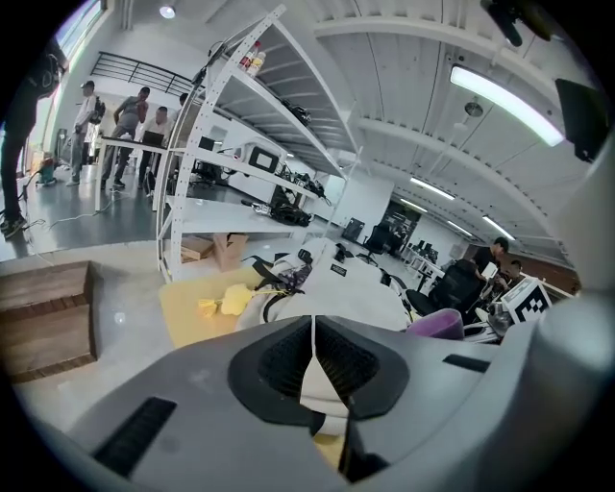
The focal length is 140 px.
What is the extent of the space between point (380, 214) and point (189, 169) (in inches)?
211.62

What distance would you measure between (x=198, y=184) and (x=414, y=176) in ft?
21.095

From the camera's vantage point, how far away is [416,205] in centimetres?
447.7

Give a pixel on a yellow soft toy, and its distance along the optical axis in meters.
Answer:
[231,299], 0.254 meters

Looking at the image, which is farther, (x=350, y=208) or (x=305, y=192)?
(x=350, y=208)

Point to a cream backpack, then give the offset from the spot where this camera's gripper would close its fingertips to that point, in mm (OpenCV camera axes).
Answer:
(356, 293), offset (101, 61, 219)

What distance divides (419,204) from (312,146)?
5.060m

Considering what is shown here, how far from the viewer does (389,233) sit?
3.605 metres

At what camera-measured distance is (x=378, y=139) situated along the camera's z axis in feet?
9.251

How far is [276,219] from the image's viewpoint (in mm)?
1454

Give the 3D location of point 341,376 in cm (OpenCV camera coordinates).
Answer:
(1.9, 8.3, 7.3)

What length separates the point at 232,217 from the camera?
0.981 metres

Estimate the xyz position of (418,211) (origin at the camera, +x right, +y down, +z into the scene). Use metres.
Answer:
(3.840, -1.207, 4.468)

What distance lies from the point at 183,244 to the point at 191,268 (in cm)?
22.4

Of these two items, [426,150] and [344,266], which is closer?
[344,266]

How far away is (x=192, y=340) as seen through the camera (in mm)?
168

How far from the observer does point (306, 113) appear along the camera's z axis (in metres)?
0.811

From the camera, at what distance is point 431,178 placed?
312.1cm

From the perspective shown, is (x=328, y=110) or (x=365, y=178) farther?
(x=365, y=178)
